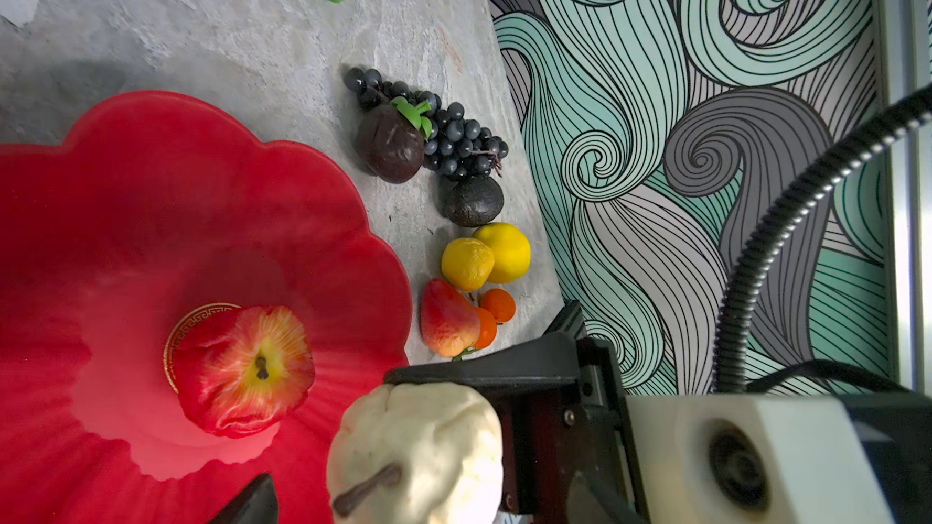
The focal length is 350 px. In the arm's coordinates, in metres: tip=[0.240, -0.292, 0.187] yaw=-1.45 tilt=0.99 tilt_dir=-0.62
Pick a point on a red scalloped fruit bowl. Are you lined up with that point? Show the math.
Red scalloped fruit bowl: at (89, 237)
Where the gripper would land if it went straight down: (385, 477)
Gap right in the picture ≈ -0.066 m
Gap up in the picture ≈ 0.089 m
Picture right, in the arm's axes = (cos(yaw), sin(yaw)) = (cos(-1.45), sin(-1.45)) = (0.121, -0.993)
Picture up, in the arm's axes = (-sin(yaw), cos(yaw)) = (0.993, 0.121)
Move = gap right · picture right + gap up · picture up = -0.066 · (0.121, -0.993) + 0.089 · (0.993, 0.121) = (0.080, 0.076) m
New position = tip + move = (0.240, -0.292) + (0.080, 0.076) = (0.320, -0.216) m
Length of the move = √(0.080² + 0.076²) = 0.110 m
Lined up (within 0.02 m)? 0.110 ≥ 0.02, so no
